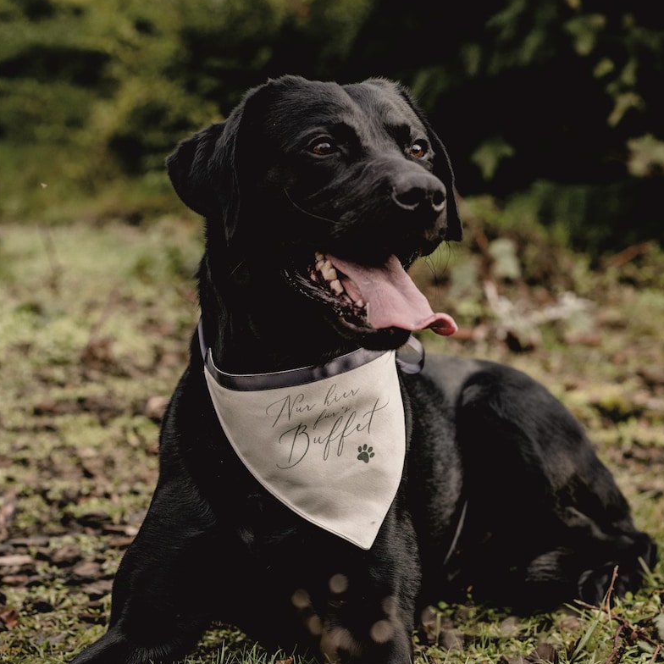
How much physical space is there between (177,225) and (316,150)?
732 centimetres

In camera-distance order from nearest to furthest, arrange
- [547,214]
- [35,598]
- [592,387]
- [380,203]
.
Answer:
[380,203] < [35,598] < [592,387] < [547,214]

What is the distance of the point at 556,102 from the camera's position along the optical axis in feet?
28.2

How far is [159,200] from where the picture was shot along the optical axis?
36.4 ft

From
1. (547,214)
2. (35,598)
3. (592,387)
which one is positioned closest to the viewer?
(35,598)

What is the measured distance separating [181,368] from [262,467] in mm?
3694

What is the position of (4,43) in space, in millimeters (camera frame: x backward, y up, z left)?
(-13661, 4795, 5443)

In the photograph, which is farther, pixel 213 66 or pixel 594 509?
pixel 213 66

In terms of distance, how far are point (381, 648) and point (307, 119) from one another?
1.65 m

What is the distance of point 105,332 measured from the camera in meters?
6.61

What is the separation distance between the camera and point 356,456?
2.71 metres

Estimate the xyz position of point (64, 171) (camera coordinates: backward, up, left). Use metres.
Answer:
(-12.41, 2.42, 4.04)

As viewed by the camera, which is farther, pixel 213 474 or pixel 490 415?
pixel 490 415

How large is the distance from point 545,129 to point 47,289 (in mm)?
5405

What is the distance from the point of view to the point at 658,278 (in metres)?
7.98

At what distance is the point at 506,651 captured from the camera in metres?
2.86

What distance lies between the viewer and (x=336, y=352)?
271 centimetres

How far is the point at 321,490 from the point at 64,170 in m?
11.0

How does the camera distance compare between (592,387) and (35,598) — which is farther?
(592,387)

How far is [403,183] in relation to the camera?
234 cm

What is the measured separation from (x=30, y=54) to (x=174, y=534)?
13.4 metres

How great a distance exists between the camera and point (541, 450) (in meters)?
3.43

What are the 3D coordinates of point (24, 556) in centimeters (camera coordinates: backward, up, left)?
(-350, -96, 131)
